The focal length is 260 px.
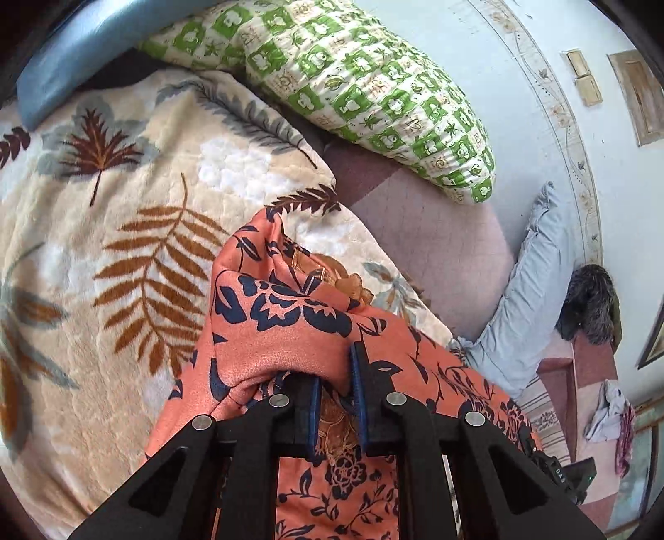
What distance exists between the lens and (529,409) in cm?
64.8

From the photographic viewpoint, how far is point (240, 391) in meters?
0.097

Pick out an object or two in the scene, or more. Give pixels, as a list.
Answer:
- orange floral garment [291, 308]

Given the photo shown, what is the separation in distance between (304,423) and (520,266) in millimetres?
663

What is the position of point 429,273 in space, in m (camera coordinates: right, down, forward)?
(0.179, -0.021, 0.465)

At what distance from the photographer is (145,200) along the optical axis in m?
0.176

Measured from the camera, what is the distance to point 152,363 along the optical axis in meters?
0.152

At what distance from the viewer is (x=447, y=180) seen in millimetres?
335

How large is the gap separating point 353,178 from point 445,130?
0.534ft

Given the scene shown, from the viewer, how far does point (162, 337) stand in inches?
6.46

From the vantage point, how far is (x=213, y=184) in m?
0.236

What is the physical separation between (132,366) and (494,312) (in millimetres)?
680

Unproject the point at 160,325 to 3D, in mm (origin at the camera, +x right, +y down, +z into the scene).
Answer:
(-135, 32, 166)

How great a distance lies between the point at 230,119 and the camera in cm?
25.7

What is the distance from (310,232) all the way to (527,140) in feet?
2.074

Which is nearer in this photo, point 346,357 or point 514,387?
point 346,357

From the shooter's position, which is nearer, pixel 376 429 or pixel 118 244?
pixel 376 429

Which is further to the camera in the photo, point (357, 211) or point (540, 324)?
point (540, 324)
